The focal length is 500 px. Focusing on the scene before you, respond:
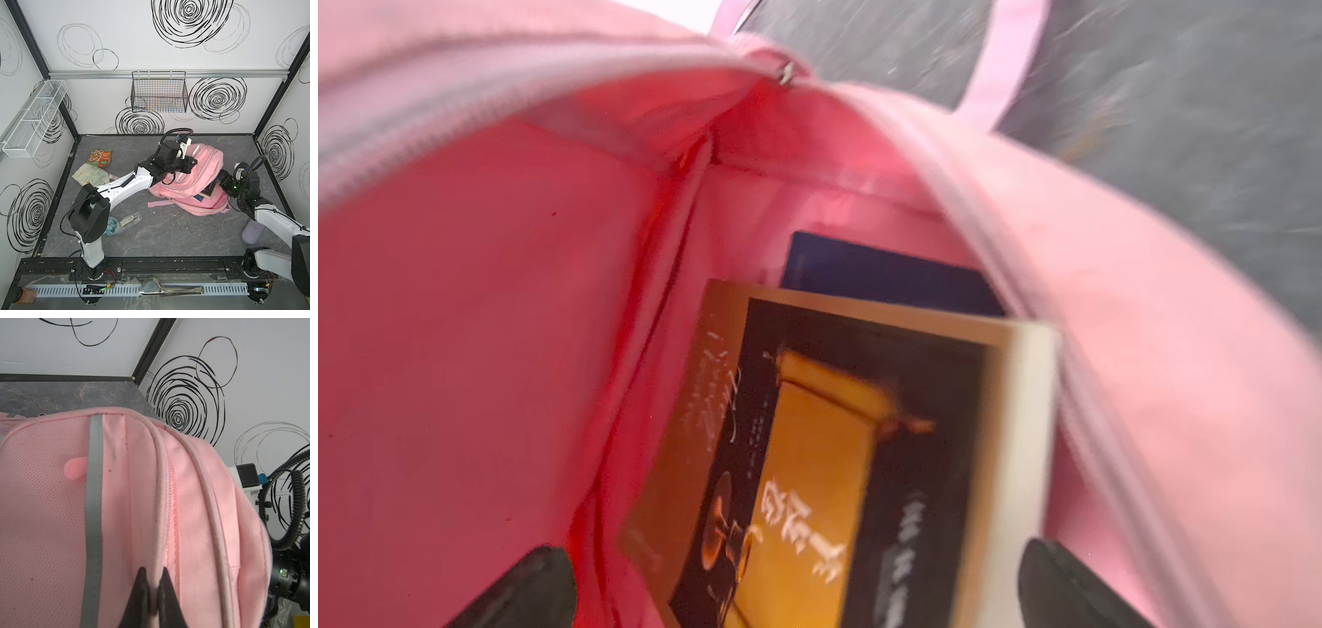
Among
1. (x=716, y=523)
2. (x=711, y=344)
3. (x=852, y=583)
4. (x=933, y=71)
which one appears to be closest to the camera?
(x=852, y=583)

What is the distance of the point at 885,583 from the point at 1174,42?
194mm

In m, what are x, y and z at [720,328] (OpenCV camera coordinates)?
(-0.045, 0.005, 0.216)

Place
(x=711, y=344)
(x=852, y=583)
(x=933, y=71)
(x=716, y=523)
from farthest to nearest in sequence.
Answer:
1. (x=933, y=71)
2. (x=711, y=344)
3. (x=716, y=523)
4. (x=852, y=583)

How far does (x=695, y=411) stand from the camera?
21.7 cm

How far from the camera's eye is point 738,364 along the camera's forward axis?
199mm

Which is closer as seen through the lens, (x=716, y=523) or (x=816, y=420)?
(x=816, y=420)

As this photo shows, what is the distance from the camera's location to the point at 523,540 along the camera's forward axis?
22.8 cm

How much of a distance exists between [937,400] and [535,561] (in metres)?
0.092

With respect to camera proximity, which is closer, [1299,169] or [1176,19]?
[1299,169]

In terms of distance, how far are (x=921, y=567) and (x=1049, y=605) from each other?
0.136 ft

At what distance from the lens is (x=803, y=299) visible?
17.6 cm

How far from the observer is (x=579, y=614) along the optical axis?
0.859 ft

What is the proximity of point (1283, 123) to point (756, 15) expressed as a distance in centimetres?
36.4

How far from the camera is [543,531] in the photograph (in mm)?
238

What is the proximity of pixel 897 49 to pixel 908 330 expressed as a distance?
7.83 inches

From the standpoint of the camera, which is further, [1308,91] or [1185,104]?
[1185,104]

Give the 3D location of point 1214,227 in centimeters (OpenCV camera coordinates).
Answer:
(12.3, -2.6, 16.1)

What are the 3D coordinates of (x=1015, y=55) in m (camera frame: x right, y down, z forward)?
(0.086, -0.108, 0.220)

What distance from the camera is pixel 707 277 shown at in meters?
0.241

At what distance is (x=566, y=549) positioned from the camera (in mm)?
255

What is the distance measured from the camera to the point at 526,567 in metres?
0.081

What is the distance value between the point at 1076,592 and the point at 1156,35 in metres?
0.187
